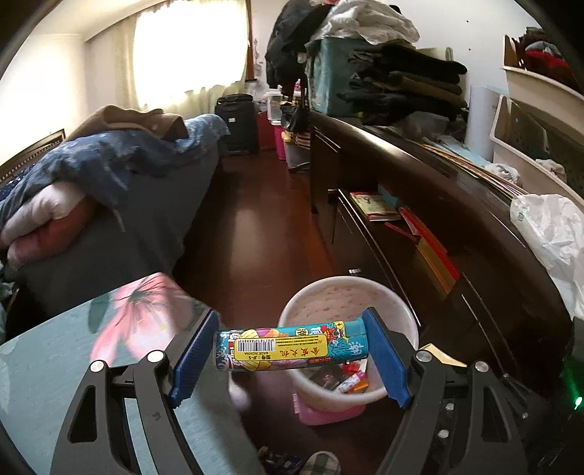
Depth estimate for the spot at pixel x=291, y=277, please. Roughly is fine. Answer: 990 millimeters.
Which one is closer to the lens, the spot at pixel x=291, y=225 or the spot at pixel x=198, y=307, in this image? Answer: The spot at pixel x=198, y=307.
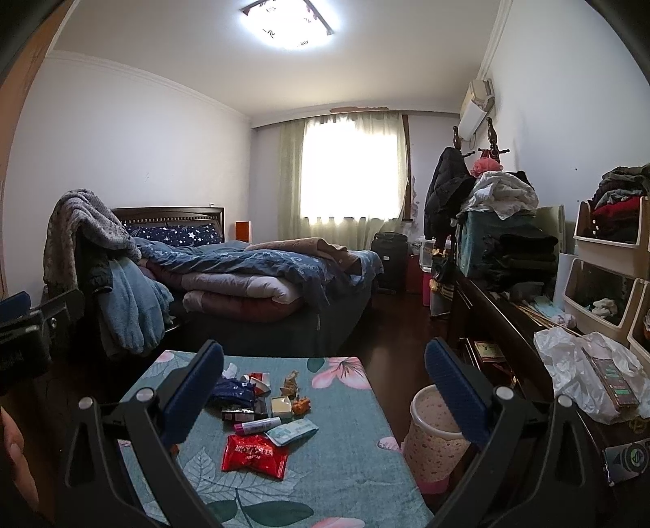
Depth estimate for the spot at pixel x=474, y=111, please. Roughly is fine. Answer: 1736 millimeters.
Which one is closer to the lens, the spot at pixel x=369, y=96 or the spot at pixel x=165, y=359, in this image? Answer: The spot at pixel x=165, y=359.
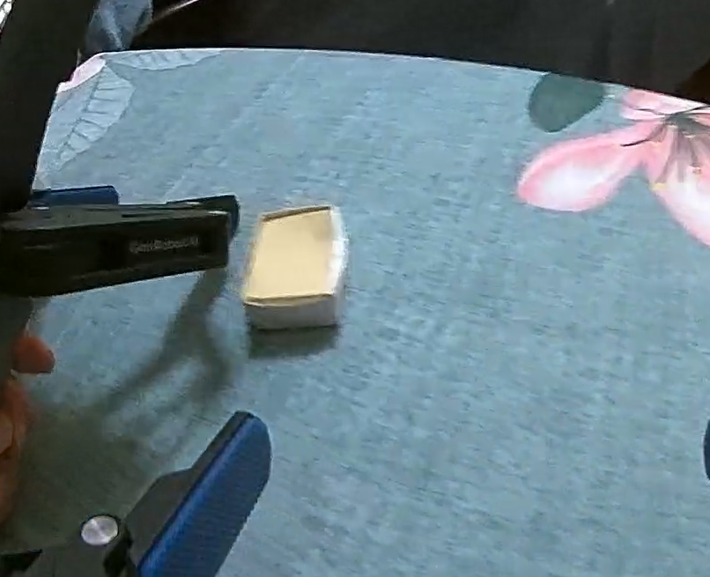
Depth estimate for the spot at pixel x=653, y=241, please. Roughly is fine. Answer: 215 millimeters.
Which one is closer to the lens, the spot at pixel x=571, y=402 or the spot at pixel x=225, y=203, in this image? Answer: The spot at pixel x=571, y=402.
